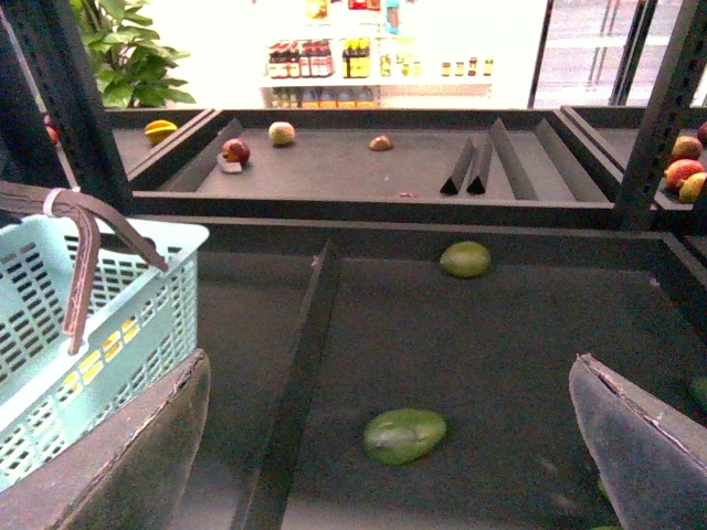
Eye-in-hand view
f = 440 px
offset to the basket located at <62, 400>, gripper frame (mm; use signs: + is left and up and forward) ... 265, -222, 198
